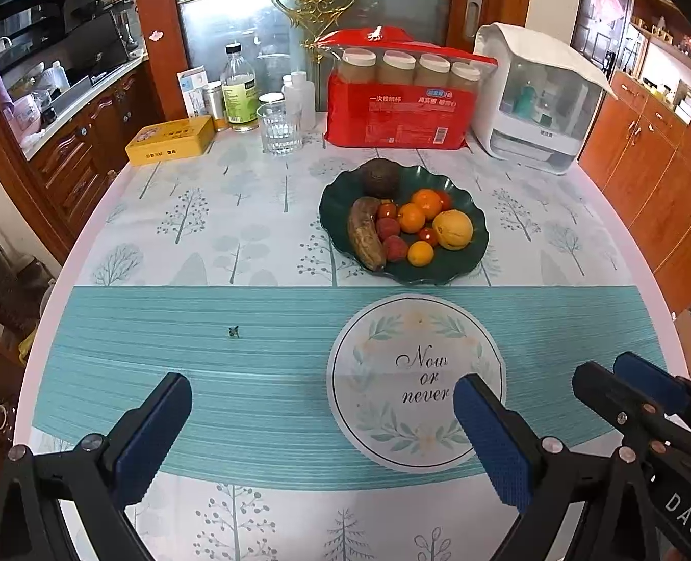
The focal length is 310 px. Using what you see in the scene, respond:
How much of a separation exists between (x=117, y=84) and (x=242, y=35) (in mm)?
1411

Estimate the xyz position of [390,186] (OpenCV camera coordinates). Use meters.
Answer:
(0.066, -0.134, 0.431)

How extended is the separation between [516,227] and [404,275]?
254 millimetres

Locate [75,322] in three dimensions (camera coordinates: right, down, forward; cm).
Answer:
(-37.9, 5.8, 31.8)

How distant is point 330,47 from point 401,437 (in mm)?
544

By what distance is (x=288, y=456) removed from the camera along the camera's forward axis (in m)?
0.261

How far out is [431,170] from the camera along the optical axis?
539mm

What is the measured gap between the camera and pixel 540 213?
1.627 feet

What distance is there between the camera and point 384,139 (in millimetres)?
555

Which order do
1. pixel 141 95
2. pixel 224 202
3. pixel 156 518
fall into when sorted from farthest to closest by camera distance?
pixel 141 95 > pixel 224 202 > pixel 156 518

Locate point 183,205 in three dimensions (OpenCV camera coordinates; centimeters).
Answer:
(-26.4, -12.6, 45.6)

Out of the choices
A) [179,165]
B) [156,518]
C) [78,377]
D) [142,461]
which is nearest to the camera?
[142,461]

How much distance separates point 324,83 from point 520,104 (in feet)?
1.465

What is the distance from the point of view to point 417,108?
1.625ft

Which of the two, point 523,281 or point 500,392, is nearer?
point 500,392

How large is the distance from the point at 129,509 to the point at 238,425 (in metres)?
0.165

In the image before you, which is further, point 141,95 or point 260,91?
point 141,95

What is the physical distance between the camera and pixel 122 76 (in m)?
1.220

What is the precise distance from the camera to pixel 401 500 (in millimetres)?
241

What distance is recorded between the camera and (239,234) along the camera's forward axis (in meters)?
0.422

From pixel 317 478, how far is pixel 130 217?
1.614 ft

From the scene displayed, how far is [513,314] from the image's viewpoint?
369 mm
